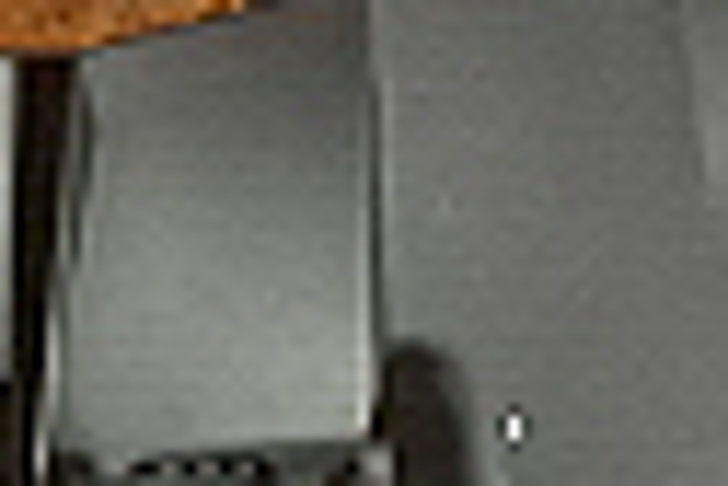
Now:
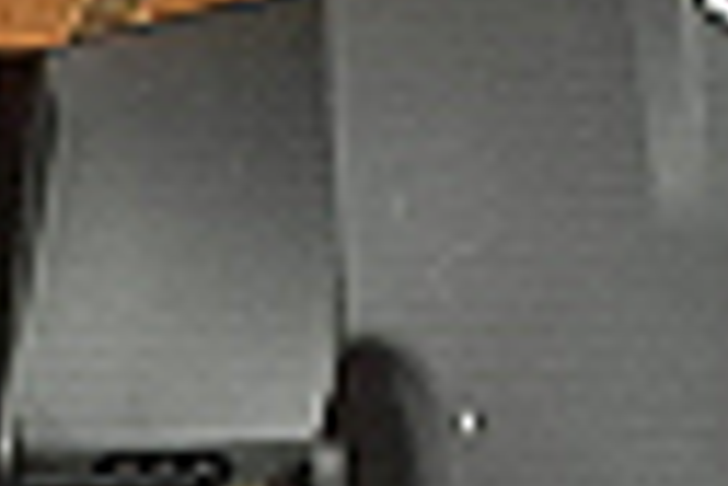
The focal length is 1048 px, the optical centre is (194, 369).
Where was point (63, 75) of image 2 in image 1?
[99, 75]
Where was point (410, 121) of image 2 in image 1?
[455, 122]
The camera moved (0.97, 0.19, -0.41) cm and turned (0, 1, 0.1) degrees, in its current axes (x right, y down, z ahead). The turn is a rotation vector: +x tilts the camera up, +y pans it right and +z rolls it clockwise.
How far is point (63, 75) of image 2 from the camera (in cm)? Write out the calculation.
Match in image 1: (99, 75)
Lens distortion: small
Without the rotation = (99, 75) rotated by (0, -1, -0.1) degrees = (80, 75)
Parallax in x = 80 - 63 = 17 px
Pixels from centre = 80 - 194 = -114 px
Depth = (focal length × move right - pixels from centre × move ahead) / parallax = (1048 × 0.97 - (-114) × (-0.41)) / 17 = (1016.56 - 46.74) / 17 = 969.82 / 17 = 57.0 cm
